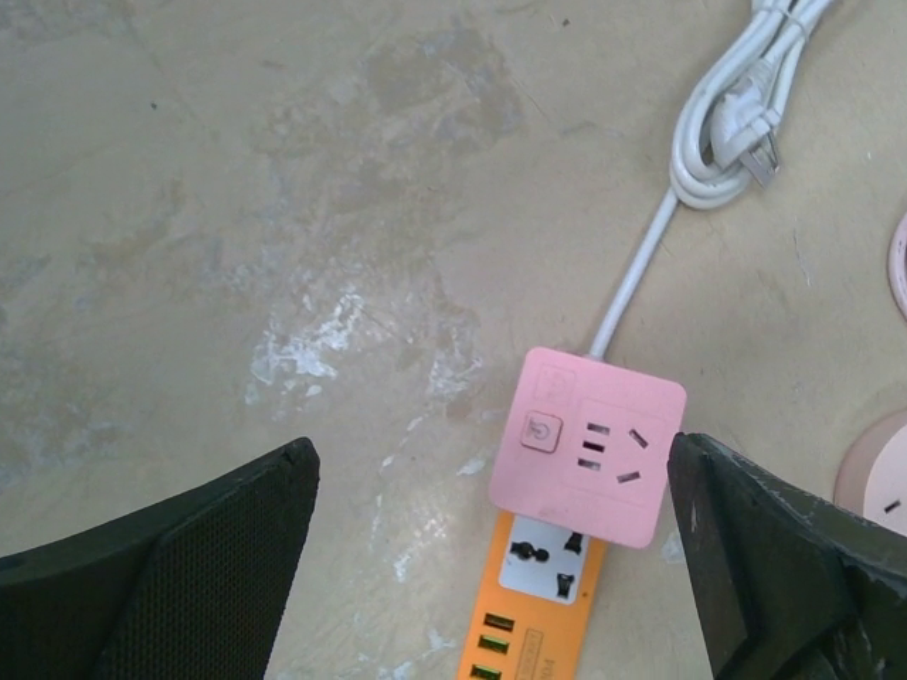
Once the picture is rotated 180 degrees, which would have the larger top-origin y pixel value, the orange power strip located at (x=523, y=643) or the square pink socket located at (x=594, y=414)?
The square pink socket
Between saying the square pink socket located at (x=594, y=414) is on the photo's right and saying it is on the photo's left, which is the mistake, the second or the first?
The second
